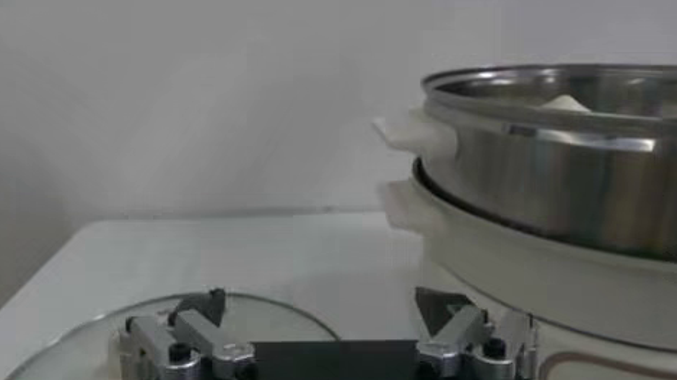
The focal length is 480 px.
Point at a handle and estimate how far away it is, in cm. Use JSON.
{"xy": [413, 133], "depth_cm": 32.0}
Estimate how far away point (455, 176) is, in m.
0.318
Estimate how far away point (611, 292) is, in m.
0.260
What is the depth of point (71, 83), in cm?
64.4
